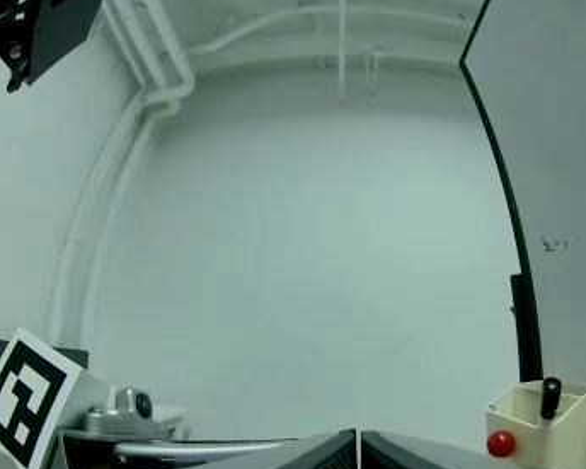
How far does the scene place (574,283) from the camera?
22.9 centimetres

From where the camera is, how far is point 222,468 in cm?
5.6

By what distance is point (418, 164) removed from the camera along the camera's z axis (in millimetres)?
1960

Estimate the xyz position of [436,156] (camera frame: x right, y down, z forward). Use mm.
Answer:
(1166, -717, 1986)

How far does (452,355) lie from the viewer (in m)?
1.296

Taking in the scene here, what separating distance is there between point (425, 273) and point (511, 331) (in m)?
0.772

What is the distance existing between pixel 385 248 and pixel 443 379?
0.965 metres

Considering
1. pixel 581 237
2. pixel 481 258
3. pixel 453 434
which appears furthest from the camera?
pixel 481 258

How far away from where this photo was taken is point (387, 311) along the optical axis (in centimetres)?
149.4

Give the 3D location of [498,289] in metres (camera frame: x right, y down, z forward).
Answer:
(1.434, 0.321, 1.422)

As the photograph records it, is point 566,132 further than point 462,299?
No

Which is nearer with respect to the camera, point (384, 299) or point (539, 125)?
point (539, 125)

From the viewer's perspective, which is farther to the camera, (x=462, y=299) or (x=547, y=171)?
(x=462, y=299)

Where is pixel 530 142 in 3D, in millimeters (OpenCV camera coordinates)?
(427, -206, 365)

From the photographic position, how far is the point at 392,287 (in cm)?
155.6

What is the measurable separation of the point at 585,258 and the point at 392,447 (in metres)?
0.401

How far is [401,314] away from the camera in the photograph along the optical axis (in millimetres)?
1468

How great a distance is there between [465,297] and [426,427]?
0.914m

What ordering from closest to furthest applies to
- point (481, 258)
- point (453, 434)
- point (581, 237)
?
point (581, 237) < point (453, 434) < point (481, 258)

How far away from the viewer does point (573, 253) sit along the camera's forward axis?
243 mm

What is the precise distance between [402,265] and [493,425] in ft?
4.969

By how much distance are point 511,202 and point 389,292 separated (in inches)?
48.45

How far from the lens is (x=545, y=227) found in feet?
1.016
